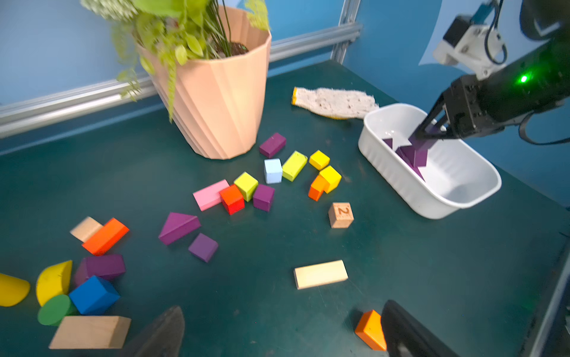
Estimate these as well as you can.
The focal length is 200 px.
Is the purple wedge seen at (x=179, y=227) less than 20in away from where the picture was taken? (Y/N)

Y.

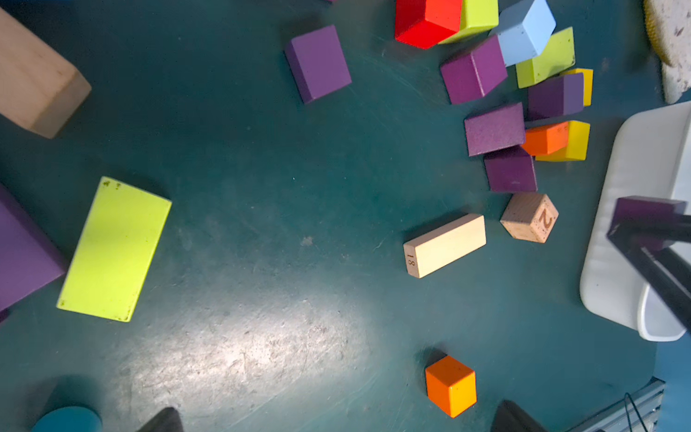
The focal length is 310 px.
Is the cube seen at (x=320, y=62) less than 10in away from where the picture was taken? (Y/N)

Y.

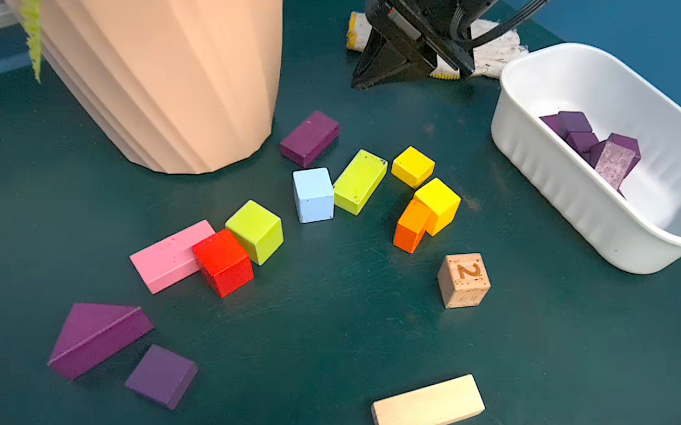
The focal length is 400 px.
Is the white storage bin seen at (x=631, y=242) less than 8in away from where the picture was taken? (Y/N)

N.

